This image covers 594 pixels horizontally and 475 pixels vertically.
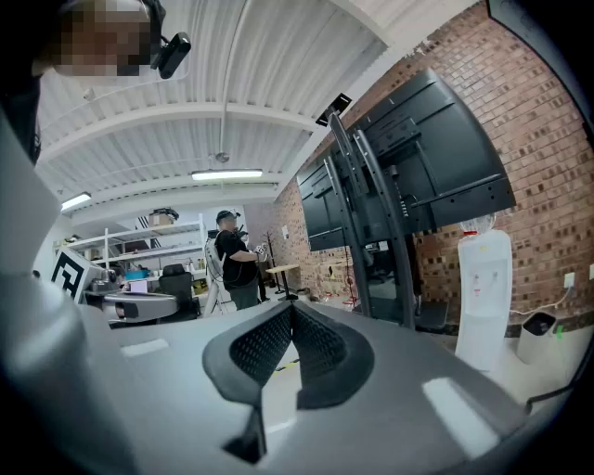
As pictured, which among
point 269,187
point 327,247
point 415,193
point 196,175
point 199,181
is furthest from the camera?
point 269,187

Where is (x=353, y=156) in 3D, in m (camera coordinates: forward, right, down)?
(0.574, 0.265, -0.362)

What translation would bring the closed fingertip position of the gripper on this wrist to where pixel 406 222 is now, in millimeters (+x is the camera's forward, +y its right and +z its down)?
(375, 458, -103)

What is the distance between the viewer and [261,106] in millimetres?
1313

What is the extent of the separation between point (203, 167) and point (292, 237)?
2094mm

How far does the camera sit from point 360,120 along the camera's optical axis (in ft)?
1.828

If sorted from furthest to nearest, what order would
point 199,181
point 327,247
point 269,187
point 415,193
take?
point 269,187
point 199,181
point 327,247
point 415,193

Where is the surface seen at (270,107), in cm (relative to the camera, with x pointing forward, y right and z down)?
(136.8, -31.3, -157.7)

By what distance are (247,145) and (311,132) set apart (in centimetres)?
102.6

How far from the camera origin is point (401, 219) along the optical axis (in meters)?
0.493

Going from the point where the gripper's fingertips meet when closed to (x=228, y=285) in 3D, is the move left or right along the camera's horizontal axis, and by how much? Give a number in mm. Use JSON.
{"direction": "left", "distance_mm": 613}

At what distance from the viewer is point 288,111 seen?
1.484 m

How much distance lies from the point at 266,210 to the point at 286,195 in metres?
1.110

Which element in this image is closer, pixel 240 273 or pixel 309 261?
pixel 240 273

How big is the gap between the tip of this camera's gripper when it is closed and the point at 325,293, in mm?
1414

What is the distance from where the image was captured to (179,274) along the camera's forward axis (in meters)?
1.592

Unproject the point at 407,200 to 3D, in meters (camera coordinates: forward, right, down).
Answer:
(0.469, 0.451, -0.136)

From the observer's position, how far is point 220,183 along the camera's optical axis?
103.46 inches

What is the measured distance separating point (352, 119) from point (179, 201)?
315.8cm

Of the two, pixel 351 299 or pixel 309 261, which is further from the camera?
pixel 309 261

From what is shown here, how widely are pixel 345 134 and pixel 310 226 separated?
645mm

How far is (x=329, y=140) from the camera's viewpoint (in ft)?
5.140

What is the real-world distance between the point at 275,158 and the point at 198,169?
1.406 m

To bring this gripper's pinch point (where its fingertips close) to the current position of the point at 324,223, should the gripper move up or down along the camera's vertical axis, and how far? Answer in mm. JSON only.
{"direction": "up", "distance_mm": 128}

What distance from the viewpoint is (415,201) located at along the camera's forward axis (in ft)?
1.455

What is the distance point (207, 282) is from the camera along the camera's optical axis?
1917 mm

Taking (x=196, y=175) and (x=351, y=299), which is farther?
(x=196, y=175)
